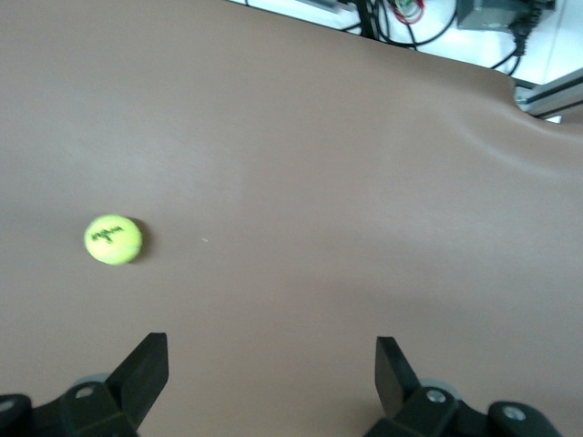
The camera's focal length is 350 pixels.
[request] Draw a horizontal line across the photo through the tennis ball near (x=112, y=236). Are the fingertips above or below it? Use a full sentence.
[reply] In the photo, the fingertips are below the tennis ball near (x=112, y=236).
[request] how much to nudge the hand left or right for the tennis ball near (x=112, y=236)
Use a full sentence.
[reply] In the left-right direction, the tennis ball near (x=112, y=236) is displaced from the claw by 23.3cm to the left.
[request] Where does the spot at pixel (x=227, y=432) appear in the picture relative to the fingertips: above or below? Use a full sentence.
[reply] In the picture, the spot at pixel (x=227, y=432) is below the fingertips.
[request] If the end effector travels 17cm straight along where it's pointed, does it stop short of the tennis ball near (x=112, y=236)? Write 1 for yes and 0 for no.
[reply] 1
